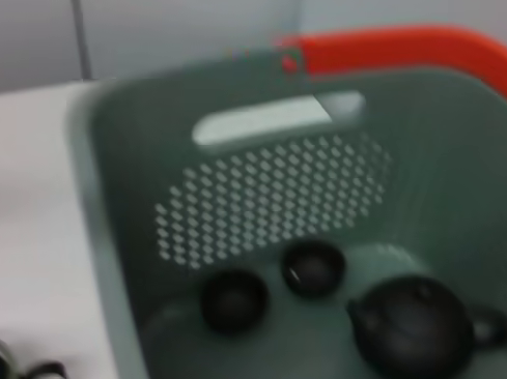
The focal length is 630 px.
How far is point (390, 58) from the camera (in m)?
0.40
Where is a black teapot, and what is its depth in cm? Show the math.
Position in the image: (414, 330)
Edge pixels: (399, 277), (456, 373)
Size in pixels = √((456 - 399)² + (373 - 277)²) = 112 px
Physical size ≈ 7.2 cm
Distance from the camera = focal length · physical size / size in pixels = 630 · 7.2 / 112 = 40.5 cm
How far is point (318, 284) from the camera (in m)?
0.47
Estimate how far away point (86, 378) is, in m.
0.41
